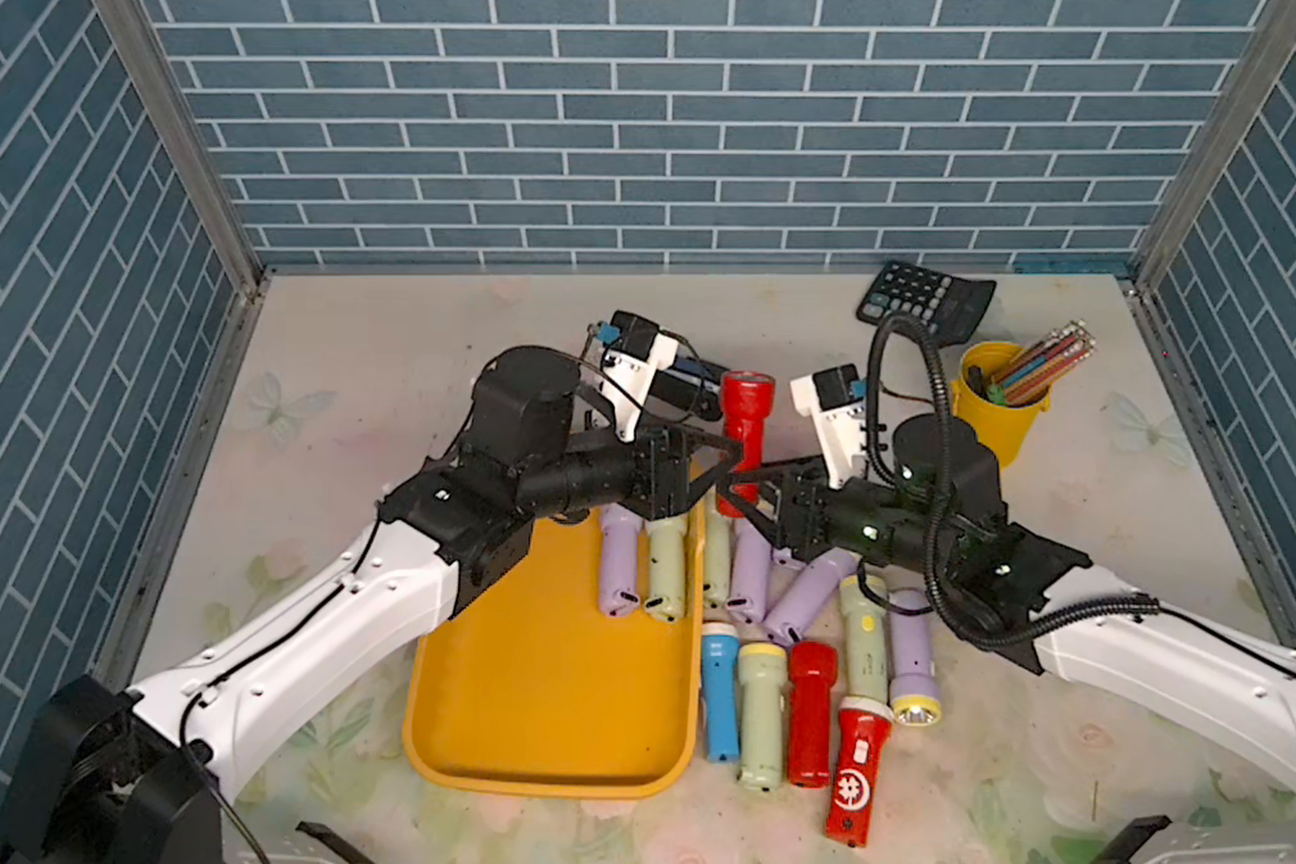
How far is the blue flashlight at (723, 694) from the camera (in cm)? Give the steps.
Physical size ≈ 12.1 cm
Edges: (723, 624), (723, 764)
Size in the image = 764 - 624 = 140 px
Focal length ≈ 950 px
Depth = focal length × physical size / size in the image = 950 × 12.1 / 140 = 82.1 cm
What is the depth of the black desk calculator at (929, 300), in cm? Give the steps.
Physical size ≈ 14.3 cm
Edges: (876, 279), (982, 322)
Size in the image = √((982 - 876)² + (322 - 279)²) = 114 px
Depth = focal length × physical size / size in the image = 950 × 14.3 / 114 = 119.2 cm
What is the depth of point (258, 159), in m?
1.146
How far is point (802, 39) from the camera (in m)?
1.023
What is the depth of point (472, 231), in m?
1.239
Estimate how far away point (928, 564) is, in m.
0.640
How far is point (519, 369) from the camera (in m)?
0.626
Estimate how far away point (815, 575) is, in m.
0.935
